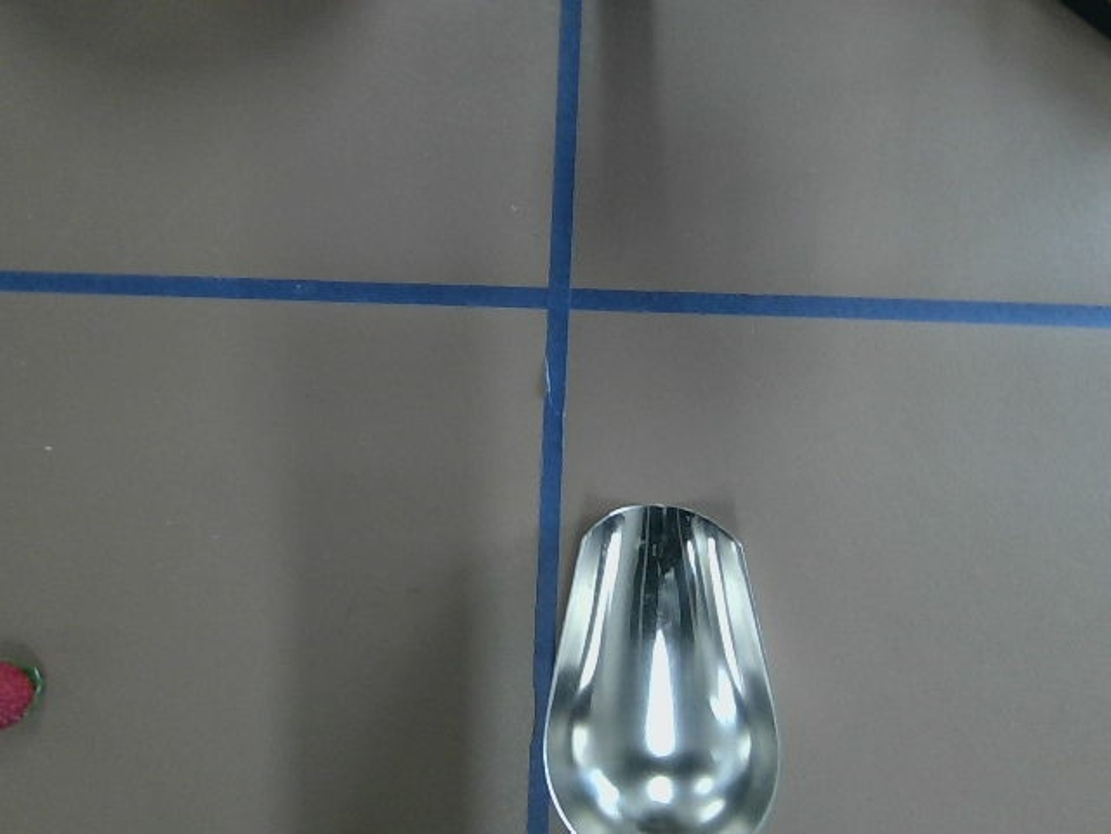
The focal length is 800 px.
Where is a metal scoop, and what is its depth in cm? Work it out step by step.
Position in the image: (662, 742)
Opposite edges: (556, 669), (766, 669)
Size in pixels = 766 − 556 = 210 px
Real size ≈ 9.2 cm
Depth = focal length × real size / size in pixels = 800 × 9.2 / 210 = 35.0 cm
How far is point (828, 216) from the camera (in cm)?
37.1
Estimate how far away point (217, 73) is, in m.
0.38
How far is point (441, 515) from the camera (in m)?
0.38
